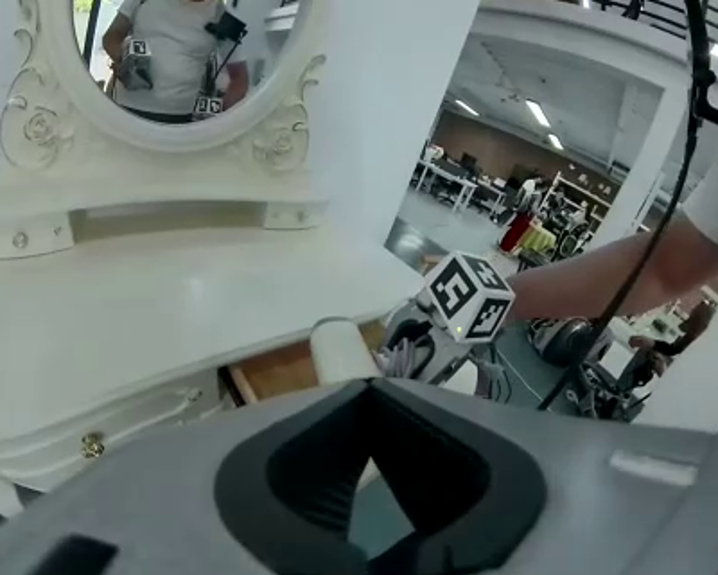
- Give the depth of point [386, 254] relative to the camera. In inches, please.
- approximately 29.1 in
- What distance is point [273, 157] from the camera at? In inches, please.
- approximately 23.9 in
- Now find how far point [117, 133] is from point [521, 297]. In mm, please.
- approximately 729 mm
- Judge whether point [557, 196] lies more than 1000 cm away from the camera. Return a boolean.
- false
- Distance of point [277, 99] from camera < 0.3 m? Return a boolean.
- false
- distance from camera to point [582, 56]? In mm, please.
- approximately 1630 mm
